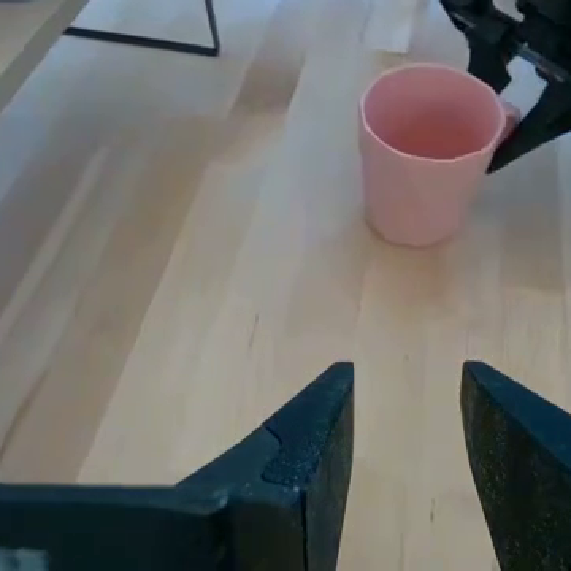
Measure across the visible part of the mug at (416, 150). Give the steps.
Real size ≈ 11.8 cm
Endpoints: (376, 228), (459, 71)
Size in pixels = √((459 − 376)² + (228 − 71)²) = 178 px
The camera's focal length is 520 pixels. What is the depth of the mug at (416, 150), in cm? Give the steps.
Distance from the camera = focal length × real size ÷ size in pixels = 520 × 11.8 ÷ 178 = 34.5 cm
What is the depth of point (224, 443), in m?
0.31
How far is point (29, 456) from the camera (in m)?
0.30
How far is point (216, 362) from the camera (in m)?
0.33
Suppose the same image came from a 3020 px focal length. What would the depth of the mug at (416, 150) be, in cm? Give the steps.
Distance from the camera = focal length × real size ÷ size in pixels = 3020 × 11.8 ÷ 178 = 200.2 cm
